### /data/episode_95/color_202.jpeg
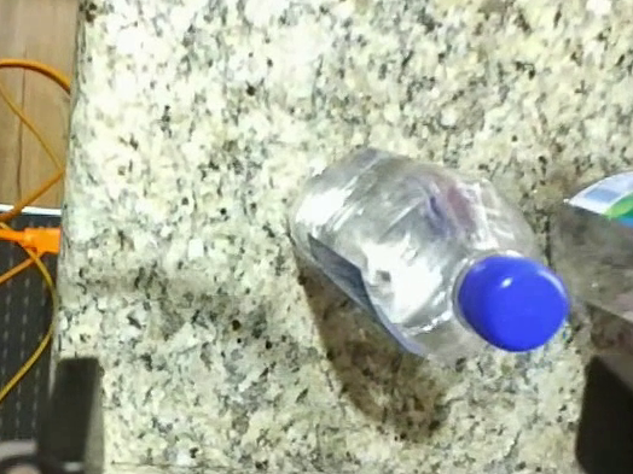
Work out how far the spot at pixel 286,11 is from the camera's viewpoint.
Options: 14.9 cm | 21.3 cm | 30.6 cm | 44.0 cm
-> 44.0 cm
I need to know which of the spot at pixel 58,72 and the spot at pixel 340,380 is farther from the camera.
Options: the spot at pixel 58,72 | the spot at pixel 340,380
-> the spot at pixel 58,72
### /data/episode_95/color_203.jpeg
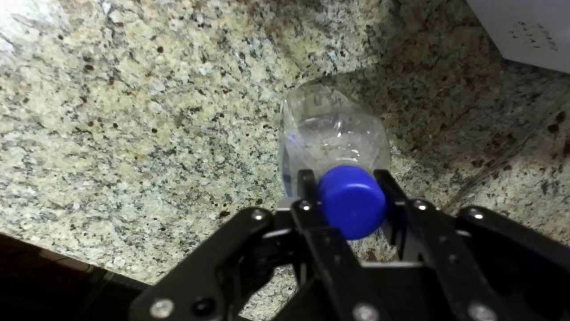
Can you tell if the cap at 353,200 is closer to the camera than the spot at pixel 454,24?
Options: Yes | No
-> Yes
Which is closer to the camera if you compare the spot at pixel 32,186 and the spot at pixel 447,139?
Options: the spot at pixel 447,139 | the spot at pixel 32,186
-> the spot at pixel 32,186
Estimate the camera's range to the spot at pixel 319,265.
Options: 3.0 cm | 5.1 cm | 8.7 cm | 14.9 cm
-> 8.7 cm
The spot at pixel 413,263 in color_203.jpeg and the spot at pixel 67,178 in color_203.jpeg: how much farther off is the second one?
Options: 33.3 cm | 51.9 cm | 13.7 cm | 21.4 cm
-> 21.4 cm
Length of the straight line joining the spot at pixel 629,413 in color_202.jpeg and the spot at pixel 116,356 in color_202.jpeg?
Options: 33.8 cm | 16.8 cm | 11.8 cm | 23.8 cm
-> 33.8 cm
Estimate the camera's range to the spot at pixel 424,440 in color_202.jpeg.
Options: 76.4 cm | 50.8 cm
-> 50.8 cm
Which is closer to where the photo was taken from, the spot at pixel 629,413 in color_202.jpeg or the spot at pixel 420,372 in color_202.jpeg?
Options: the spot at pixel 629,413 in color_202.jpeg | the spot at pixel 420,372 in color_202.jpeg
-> the spot at pixel 629,413 in color_202.jpeg
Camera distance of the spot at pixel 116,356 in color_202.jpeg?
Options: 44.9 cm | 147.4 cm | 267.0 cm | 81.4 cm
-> 44.9 cm
